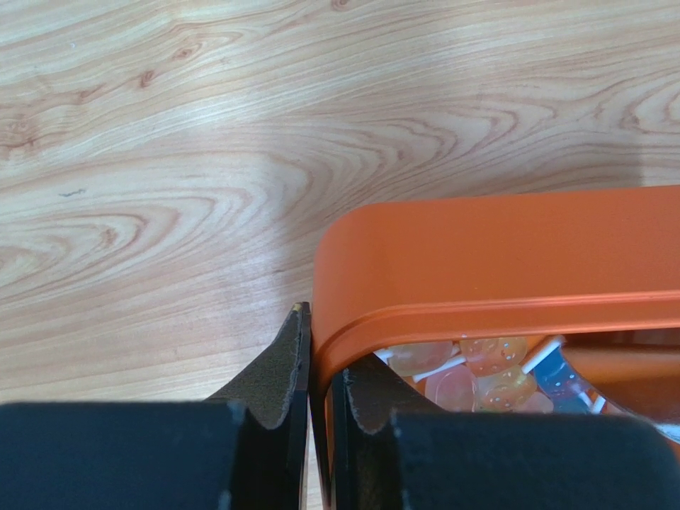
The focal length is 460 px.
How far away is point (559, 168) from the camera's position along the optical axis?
223 millimetres

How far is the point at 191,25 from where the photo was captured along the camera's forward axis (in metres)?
0.209

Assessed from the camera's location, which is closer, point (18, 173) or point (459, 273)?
point (459, 273)

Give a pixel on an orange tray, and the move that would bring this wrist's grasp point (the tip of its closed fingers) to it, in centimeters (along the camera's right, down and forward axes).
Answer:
[547,261], offset (5.3, -1.9, -4.3)

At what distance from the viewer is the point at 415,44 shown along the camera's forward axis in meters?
0.212

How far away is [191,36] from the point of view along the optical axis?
0.210 meters

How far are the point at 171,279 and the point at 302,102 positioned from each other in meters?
0.108

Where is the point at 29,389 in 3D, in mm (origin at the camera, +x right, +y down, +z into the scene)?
(-167, 72, 238)

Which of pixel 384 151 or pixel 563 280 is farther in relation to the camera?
pixel 384 151

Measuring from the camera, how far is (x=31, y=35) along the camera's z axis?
0.208m

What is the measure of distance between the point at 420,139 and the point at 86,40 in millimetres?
163

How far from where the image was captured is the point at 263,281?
0.755ft

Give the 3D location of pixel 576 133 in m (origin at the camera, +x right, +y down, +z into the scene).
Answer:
(0.111, -0.057, 0.220)

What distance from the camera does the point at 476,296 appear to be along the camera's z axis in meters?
0.099

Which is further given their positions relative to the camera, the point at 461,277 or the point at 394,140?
the point at 394,140

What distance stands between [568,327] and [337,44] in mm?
168

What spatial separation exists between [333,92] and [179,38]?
0.075m

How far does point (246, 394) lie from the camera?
77 mm

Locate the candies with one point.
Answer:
[479,369]
